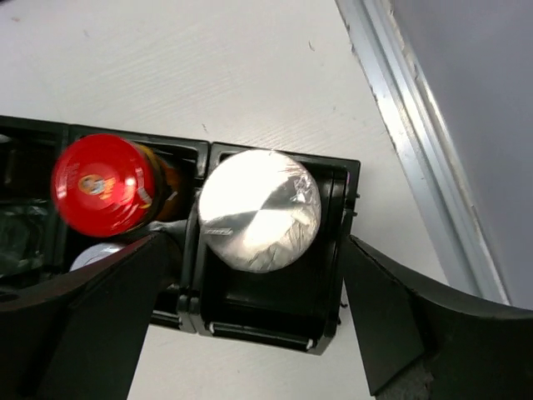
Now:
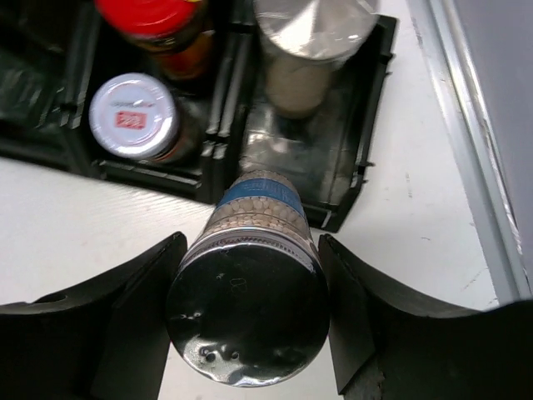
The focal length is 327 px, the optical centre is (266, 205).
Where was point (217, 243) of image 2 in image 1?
moved
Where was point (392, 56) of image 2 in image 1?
[358, 199]
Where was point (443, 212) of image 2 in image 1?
hidden
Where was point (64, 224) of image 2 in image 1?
hidden
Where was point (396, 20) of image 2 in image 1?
[359, 163]
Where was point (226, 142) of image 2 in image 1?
[200, 294]
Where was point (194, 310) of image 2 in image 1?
moved
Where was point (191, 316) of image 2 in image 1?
moved
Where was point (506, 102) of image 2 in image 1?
[491, 200]
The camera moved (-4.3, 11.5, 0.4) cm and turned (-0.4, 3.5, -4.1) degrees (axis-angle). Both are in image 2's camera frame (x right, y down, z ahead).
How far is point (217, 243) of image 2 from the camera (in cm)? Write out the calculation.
Same point in image 1: it moved, so can't triangulate
Depth by eye ≈ 10.0 cm
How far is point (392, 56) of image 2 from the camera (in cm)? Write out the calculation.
Same point in image 1: (358, 199)
Lens distortion: small
Without the rotation = (358, 199) rotated by (0.4, -3.5, 4.1) degrees = (337, 203)
Shift in y = 203 - 56 = 147 px
Pixels from centre = 203 - 205 = -2 px
Depth = (focal length * move down - pixels from centre * move ahead) / shift = (327 * 11.5 - (-2) * 0.4) / 147 = (3760.5 - (-0.8)) / 147 = 3761.3 / 147 = 25.6 cm
